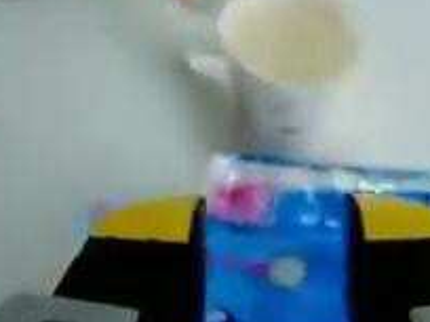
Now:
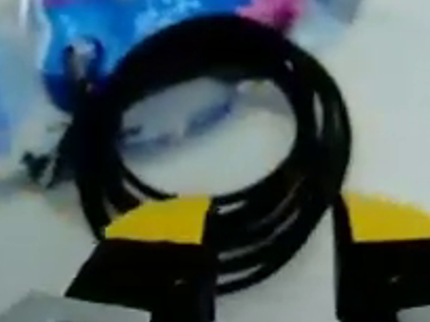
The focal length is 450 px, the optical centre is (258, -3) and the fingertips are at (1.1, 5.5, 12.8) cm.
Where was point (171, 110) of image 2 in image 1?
out of view
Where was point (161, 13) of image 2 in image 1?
out of view
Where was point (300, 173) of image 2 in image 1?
out of view
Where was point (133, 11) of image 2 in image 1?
[283, 305]
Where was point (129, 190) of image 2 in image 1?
out of view
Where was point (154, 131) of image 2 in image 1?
out of view
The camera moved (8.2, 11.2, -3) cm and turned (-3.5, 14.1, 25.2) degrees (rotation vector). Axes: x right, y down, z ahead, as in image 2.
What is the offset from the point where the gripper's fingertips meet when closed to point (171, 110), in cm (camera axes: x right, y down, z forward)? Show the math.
In image 1: out of view, so can't triangulate
Depth: about 17.4 cm
Right of the camera: about -3.5 cm
Down from the camera: about 4.5 cm
From the fingertips = (right, down, depth) - fingertips = (-3.5, 4.5, 17.4) - (1.1, 5.5, 12.8) = (-4.6, -1.0, 4.6) cm
Between the fingers? no
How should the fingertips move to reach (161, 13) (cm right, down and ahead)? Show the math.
In image 1: out of view, so can't triangulate
Depth: about 20.4 cm
Right of the camera = (x - centre x) * depth / focal length = (161 - 258) * 20.4 / 450 = -4.4 cm
Down from the camera = (y - centre y) * depth / focal length = (13 - (-3)) * 20.4 / 450 = 0.7 cm
From the fingertips = (right, down, depth) - fingertips = (-4.4, 0.7, 20.4) - (1.1, 5.5, 12.8) = (-5.5, -4.8, 7.6) cm
Between the fingers? no
